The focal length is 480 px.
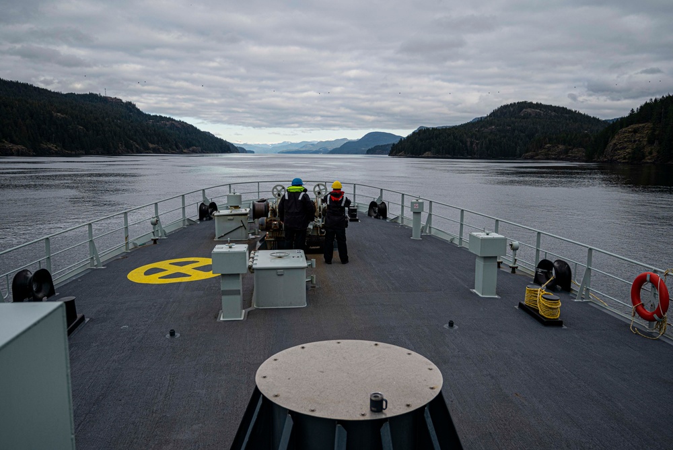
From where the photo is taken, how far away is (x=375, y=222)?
15.7 m

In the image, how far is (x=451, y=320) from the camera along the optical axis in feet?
21.0

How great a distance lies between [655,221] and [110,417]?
38.6 m

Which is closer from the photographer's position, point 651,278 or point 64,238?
point 651,278

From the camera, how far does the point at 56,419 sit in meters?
1.61

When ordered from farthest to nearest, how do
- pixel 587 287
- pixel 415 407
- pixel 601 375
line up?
pixel 587 287 > pixel 601 375 > pixel 415 407

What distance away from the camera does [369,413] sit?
2635mm

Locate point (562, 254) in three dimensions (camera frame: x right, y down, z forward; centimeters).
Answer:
(1102, 146, 2325)

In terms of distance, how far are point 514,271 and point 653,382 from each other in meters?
4.80

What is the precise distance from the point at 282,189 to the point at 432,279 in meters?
4.43

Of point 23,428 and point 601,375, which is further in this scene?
point 601,375

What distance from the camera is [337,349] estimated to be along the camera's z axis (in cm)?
345

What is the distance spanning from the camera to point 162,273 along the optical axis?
928 cm

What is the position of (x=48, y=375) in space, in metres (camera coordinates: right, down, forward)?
(-0.94, 0.49, 1.56)

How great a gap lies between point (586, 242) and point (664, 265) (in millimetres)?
5483

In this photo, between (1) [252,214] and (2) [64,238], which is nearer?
(1) [252,214]

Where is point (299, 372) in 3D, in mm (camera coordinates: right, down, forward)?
(-244, 961, 3111)

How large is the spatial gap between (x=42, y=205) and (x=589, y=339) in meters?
43.2

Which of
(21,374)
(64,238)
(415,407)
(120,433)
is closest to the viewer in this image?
(21,374)

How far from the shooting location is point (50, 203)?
40062 mm

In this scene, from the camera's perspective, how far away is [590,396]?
4566mm

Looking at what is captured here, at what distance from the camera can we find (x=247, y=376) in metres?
4.92

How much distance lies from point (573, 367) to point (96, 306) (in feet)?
21.7
